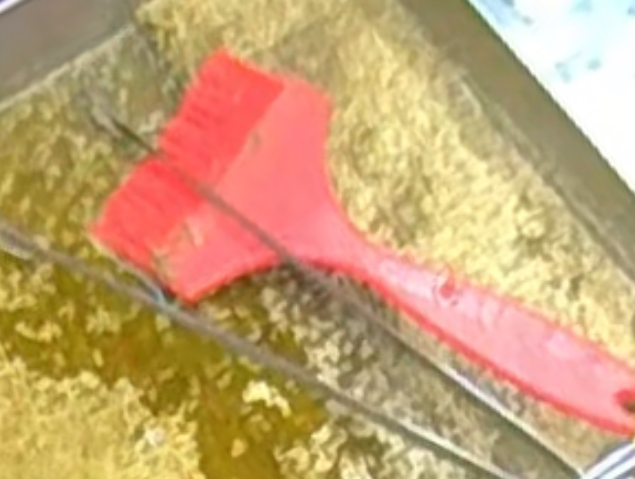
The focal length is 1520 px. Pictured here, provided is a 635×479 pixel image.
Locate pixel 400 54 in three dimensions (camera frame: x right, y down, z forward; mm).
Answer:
(35, -78, 658)

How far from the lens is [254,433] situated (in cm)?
60.2

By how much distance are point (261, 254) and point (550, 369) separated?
0.128m

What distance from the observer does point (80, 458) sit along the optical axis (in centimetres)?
59.6

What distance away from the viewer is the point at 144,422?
1.976 ft

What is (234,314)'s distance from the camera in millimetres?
619

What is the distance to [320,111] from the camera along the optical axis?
63.9cm

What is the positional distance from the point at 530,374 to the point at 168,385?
146 mm

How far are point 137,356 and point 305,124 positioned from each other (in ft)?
0.387

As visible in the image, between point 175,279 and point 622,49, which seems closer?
point 175,279

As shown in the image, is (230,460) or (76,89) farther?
(76,89)

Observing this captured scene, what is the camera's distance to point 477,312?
576mm

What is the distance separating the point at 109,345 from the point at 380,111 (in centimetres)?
15.0

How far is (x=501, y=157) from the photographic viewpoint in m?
0.639

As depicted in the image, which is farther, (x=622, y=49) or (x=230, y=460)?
(x=622, y=49)

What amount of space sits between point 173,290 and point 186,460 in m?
0.069

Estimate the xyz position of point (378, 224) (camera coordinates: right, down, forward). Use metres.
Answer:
(0.025, -0.006, 0.626)

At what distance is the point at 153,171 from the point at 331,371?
0.112m

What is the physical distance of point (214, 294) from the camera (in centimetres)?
61.8

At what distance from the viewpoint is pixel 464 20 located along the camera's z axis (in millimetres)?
662

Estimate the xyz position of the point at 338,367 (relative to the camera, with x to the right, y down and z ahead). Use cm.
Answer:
(0.8, 5.1, 61.3)
